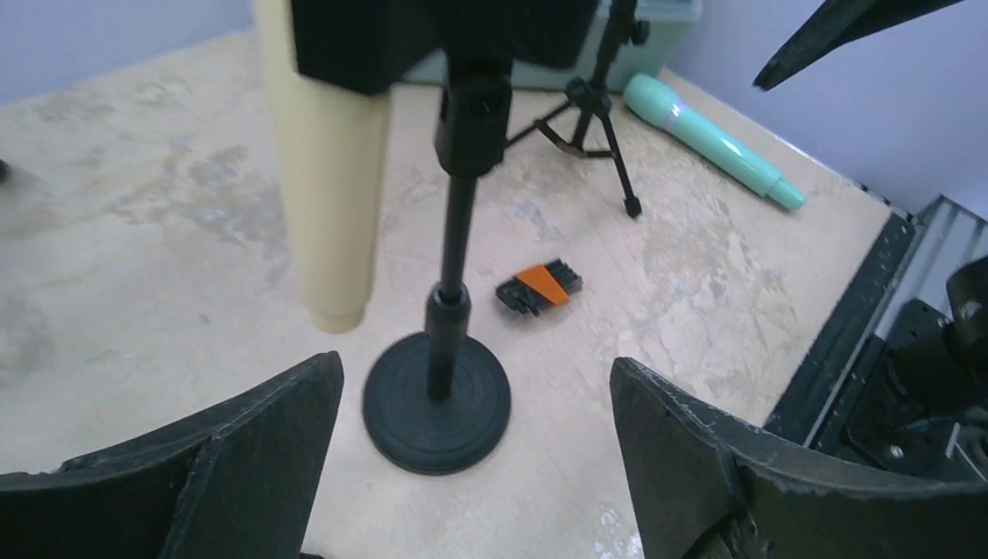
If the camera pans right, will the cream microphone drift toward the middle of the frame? no
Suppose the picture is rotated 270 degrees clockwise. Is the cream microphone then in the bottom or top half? bottom
